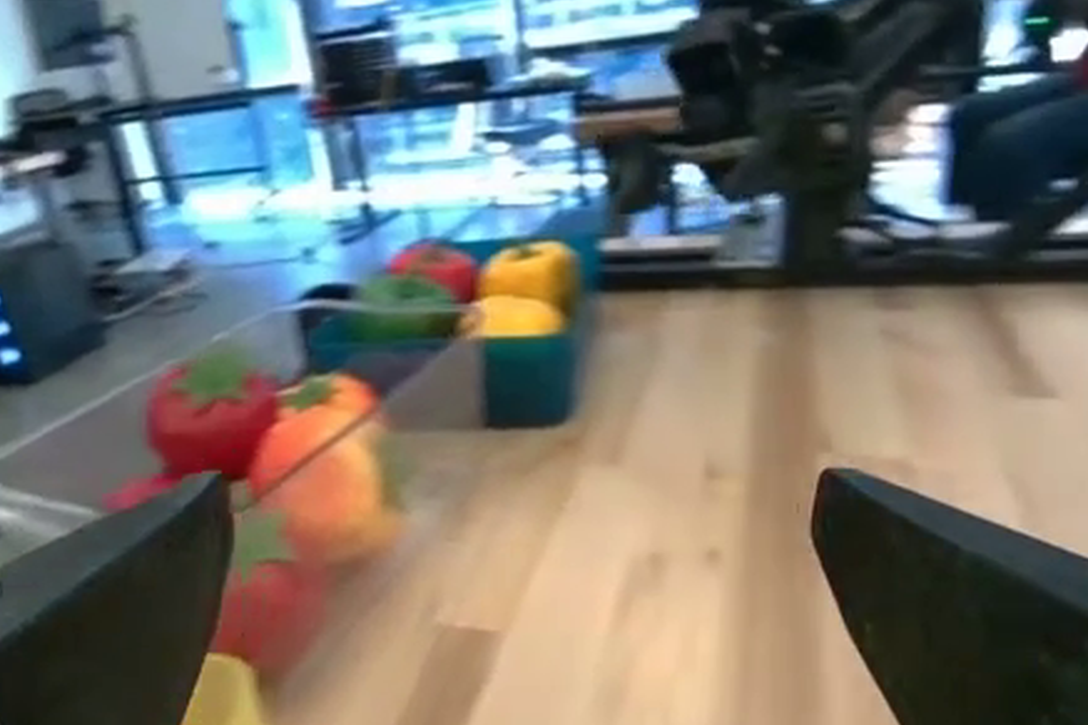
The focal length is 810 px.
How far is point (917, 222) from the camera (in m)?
0.707
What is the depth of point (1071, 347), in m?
0.525
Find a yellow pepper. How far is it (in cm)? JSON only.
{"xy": [531, 272], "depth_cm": 61.5}
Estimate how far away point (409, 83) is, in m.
4.090
